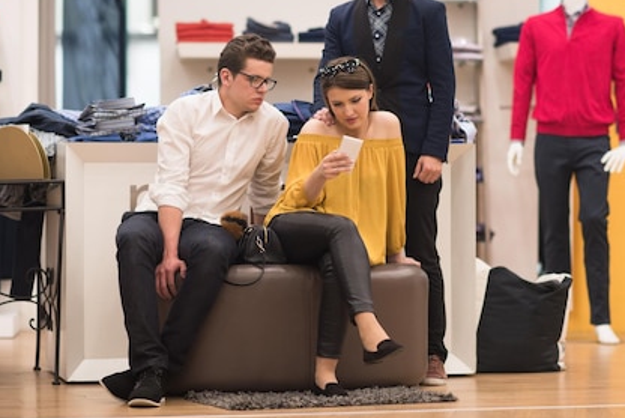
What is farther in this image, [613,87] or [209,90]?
[613,87]

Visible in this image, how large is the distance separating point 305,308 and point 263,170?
19.9 inches

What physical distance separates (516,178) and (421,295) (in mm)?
3897

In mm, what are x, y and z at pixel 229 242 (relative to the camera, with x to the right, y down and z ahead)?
(-254, 103, 4419)

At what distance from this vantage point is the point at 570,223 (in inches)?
264

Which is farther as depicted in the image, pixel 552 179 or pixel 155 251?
pixel 552 179

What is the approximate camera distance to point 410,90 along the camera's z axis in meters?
4.70

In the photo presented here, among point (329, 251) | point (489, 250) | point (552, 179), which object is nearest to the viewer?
point (329, 251)

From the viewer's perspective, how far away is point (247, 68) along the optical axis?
4.51 meters

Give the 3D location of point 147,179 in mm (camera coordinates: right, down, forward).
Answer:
(-566, -101, 4990)

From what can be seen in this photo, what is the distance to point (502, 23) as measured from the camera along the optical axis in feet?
27.5

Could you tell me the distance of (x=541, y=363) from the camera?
517 cm

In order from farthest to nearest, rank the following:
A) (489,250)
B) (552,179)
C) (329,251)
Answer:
1. (489,250)
2. (552,179)
3. (329,251)

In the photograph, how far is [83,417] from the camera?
4016 mm

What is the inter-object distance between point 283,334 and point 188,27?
3.95 metres

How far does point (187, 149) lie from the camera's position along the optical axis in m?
4.56

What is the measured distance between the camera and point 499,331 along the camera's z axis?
5.18 metres

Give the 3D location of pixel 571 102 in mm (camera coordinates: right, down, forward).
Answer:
(1167, -477, 6490)

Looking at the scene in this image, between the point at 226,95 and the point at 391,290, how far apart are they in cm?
81

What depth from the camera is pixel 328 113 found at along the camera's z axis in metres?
4.47

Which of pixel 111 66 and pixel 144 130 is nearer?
pixel 144 130

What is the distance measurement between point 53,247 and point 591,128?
2.57m

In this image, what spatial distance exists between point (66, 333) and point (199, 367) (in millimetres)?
697
